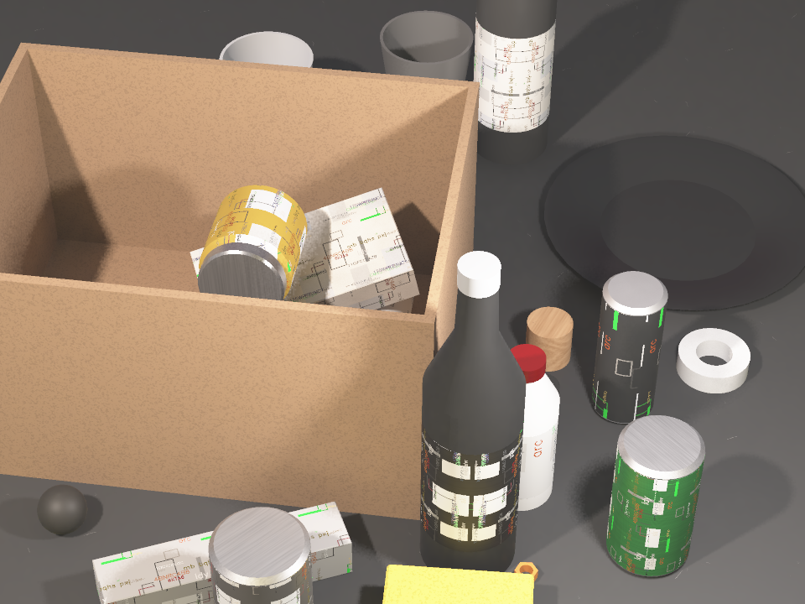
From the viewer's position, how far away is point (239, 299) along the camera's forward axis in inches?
54.44

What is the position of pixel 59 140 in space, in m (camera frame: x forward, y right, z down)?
(1.681, -0.308, -0.145)

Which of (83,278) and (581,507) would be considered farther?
(83,278)

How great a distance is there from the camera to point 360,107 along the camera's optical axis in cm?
160.8

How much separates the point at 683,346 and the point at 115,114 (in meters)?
0.54

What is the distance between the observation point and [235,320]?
1.39 meters

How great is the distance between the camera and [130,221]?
173.4 centimetres

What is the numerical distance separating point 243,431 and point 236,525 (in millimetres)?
123

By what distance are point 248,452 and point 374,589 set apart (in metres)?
0.15

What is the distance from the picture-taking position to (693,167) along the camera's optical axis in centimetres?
183.6

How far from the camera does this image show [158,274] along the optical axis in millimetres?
1727

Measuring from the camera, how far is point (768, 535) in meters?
1.50

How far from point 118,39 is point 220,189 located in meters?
0.39

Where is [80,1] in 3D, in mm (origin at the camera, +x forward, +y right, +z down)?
(2061, -355, -331)

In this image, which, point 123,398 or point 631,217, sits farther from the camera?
point 631,217

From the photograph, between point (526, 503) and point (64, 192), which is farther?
point (64, 192)

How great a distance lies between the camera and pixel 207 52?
1.99m
